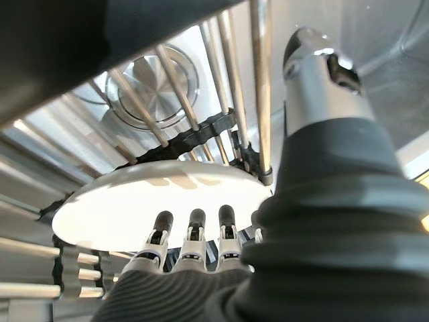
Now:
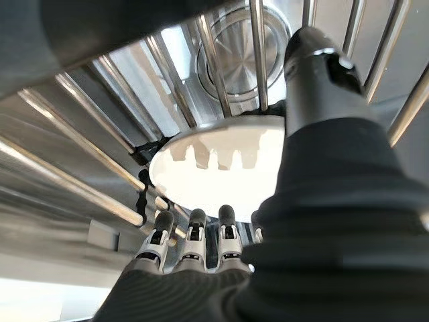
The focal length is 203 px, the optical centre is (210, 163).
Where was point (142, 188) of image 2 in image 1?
[56, 253]
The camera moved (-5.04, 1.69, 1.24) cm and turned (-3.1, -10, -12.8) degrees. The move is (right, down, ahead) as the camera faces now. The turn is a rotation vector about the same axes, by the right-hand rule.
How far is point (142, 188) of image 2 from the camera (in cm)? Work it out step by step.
Same point in image 1: (56, 253)
Lens distortion: small
Without the rotation = (56, 253) rotated by (3.1, 10, 12.8) degrees = (95, 203)
Parallax in x = 95 - 142 = -47 px
Pixels from centre = 95 - 210 = -115 px
Depth = (focal length * move right - pixels from centre * move ahead) / parallax = (203 * (-5.04) - (-115) * 1.24) / (-47) = (-1023.12 - (-142.6)) / (-47) = -880.52 / (-47) = 18.7 cm
